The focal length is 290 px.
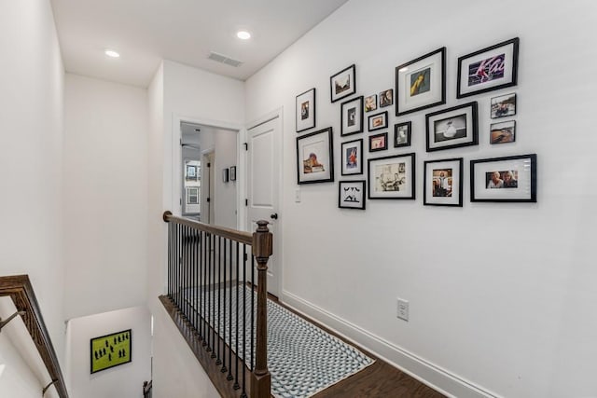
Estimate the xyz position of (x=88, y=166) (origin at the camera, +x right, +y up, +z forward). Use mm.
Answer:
(-2752, 427, 3785)

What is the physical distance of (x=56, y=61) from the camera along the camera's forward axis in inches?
111

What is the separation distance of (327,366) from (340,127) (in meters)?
1.76

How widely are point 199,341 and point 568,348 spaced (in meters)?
2.20

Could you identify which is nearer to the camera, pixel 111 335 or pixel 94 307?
pixel 94 307

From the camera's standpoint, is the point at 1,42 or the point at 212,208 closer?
the point at 1,42

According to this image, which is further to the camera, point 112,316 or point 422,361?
point 112,316

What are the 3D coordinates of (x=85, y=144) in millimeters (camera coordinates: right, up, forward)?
(-2771, 715, 3762)

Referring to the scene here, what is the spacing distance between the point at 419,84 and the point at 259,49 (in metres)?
1.95

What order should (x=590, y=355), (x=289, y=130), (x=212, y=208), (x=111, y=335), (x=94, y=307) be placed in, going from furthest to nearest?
(x=212, y=208)
(x=111, y=335)
(x=94, y=307)
(x=289, y=130)
(x=590, y=355)

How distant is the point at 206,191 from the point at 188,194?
306 cm

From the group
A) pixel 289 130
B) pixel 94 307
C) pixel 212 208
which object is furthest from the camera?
pixel 212 208

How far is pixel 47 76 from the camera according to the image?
2305 mm

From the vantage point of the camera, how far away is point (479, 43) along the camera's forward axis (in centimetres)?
154

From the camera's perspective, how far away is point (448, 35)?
5.54ft

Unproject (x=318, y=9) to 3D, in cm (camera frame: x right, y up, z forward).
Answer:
(17, 160, 244)

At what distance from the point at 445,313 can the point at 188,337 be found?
1.89 m

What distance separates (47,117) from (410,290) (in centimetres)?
305

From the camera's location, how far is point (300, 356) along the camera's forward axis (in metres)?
2.01

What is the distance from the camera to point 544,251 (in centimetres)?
133

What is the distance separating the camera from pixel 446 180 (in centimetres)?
168

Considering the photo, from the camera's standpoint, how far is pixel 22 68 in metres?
1.60

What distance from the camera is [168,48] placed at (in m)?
3.09
